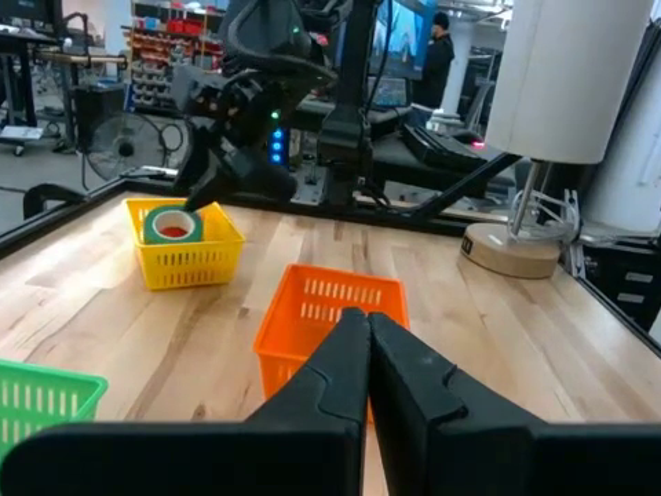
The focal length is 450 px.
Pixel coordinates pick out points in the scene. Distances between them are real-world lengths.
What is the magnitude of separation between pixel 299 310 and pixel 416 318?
5.37 inches

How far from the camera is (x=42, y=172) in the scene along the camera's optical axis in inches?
105.96

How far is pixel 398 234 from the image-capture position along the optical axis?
74.5cm

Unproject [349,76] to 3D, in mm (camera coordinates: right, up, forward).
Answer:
(28, 260, 679)

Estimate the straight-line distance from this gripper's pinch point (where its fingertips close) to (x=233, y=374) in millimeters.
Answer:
295

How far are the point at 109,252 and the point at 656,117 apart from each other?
3618mm

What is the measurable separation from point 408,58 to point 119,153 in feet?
7.35

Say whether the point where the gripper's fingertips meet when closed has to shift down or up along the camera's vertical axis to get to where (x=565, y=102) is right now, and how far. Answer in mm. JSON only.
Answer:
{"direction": "up", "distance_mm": 201}

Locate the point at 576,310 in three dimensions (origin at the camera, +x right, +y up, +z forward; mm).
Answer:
(317, -81, 575)

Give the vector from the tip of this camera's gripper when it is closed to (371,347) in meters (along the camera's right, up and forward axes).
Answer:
(-0.001, 0.001, -0.022)

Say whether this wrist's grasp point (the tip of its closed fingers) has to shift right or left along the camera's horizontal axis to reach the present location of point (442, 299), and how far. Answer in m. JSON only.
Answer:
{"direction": "right", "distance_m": 0.129}

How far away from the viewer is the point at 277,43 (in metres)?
0.36

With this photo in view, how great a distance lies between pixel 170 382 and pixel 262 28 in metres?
0.30

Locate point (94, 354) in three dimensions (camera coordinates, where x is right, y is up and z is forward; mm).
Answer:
(-202, -91, 376)

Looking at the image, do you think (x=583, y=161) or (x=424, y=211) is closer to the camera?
(x=583, y=161)

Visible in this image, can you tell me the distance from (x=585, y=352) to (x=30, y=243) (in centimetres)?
65.6

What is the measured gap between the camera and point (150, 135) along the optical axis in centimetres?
302.3

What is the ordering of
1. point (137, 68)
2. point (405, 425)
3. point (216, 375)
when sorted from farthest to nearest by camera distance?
point (137, 68) → point (216, 375) → point (405, 425)

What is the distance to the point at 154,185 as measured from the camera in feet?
2.47

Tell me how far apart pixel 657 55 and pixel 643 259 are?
3.14m

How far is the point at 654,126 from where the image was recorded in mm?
3033

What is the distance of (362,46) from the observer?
2.169 ft

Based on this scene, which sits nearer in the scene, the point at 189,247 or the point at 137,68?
the point at 189,247

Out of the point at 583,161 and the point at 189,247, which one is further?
the point at 583,161

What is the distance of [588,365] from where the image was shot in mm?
458

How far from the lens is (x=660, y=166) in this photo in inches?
117.75

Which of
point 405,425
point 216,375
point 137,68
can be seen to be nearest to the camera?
point 405,425
